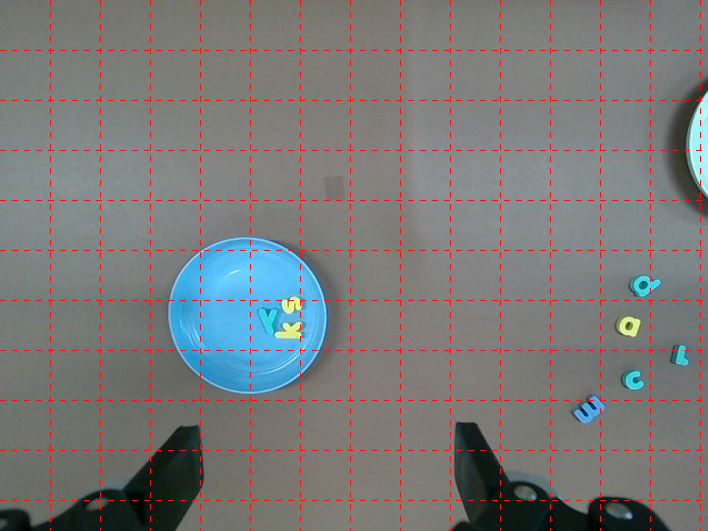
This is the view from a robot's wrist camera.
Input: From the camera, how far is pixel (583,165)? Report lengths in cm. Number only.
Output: 54.0
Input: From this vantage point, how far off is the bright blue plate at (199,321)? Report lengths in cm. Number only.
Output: 55.3
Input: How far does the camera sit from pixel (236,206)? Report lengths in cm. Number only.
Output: 54.9
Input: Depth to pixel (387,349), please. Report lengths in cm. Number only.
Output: 56.1
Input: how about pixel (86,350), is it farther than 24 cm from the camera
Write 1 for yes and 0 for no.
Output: 1
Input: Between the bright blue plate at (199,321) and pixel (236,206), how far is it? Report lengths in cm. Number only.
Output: 15.6
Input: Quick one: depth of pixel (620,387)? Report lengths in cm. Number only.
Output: 56.1
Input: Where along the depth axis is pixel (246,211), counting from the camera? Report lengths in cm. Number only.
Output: 55.0
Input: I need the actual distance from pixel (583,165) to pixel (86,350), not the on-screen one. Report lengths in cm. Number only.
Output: 69.0
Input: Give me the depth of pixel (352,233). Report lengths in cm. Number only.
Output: 55.0
